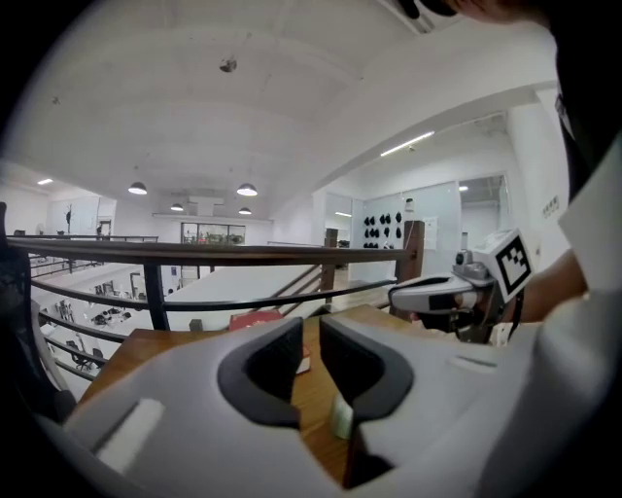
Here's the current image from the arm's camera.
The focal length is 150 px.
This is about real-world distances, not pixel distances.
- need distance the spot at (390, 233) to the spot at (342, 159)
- Around 2.29 m
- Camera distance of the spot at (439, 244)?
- Around 2.34 m
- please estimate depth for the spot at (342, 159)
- Around 1.88 m
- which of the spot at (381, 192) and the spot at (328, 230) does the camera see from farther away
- The spot at (381, 192)
